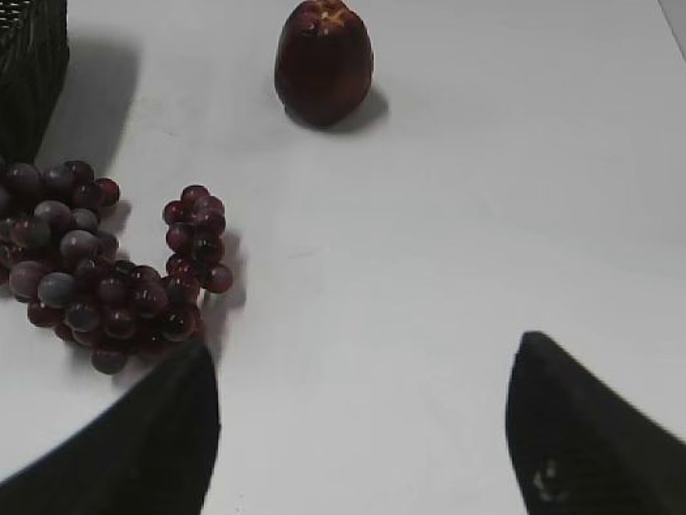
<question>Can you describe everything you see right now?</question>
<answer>I see a bunch of dark purple-red grapes on the left side of a white surface, with a single dark reddish-brown fruit near the top. Part of a dark, woven-looking object shows in the upper left corner. Two dark gripper fingers reach in from the bottom of the view.</answer>
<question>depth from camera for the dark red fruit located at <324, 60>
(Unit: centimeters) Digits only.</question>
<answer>47.0</answer>
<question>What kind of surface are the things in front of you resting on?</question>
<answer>They are resting on a smooth, plain white surface.</answer>
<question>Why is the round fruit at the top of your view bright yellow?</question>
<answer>It isn't yellow; the fruit at the top is a dark reddish brown.</answer>
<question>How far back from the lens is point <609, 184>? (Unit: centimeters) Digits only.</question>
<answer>45.7</answer>
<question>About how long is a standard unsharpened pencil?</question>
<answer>A standard unsharpened pencil is about 19 centimetres long.</answer>
